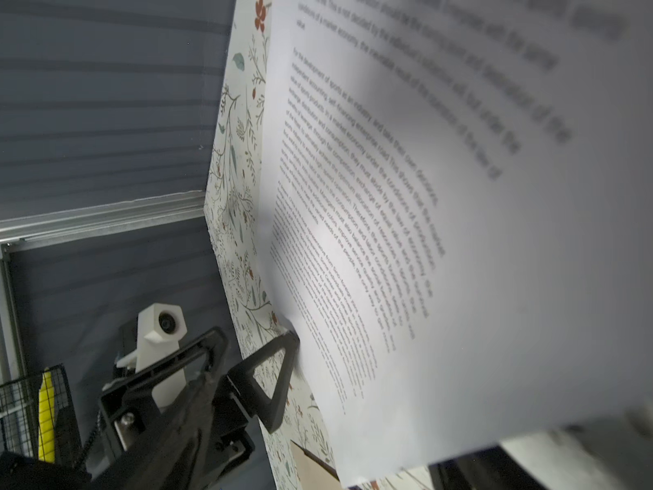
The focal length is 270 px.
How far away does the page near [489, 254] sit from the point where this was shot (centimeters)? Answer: 8.5 cm
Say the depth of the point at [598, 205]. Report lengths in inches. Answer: 2.5 in
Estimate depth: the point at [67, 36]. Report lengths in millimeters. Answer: 228 mm
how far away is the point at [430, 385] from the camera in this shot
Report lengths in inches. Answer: 4.7 in
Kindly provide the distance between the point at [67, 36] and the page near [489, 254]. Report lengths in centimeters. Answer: 35.7 cm
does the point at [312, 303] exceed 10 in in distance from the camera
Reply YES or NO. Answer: NO
